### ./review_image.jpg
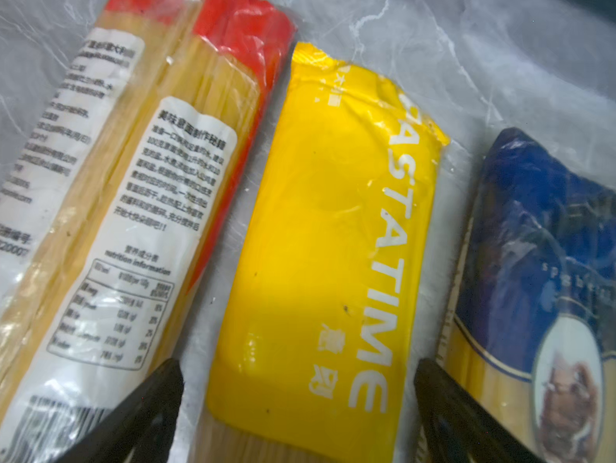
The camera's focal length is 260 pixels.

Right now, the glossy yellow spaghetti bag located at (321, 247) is 0.043 m from the gripper tips.
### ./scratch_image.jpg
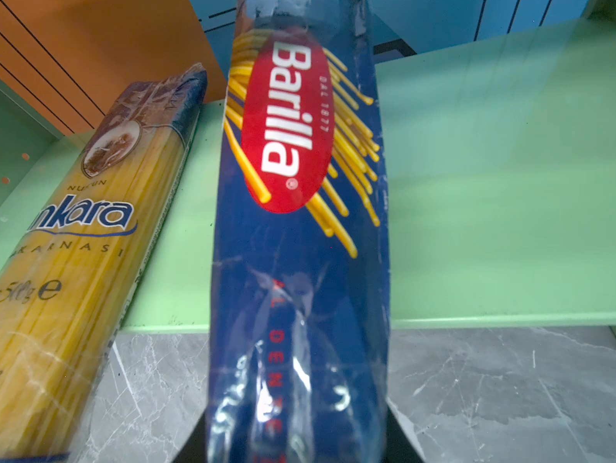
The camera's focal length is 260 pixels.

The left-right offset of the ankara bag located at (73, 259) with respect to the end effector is 0.116 m left.
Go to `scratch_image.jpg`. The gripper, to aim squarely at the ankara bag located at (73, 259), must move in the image up.
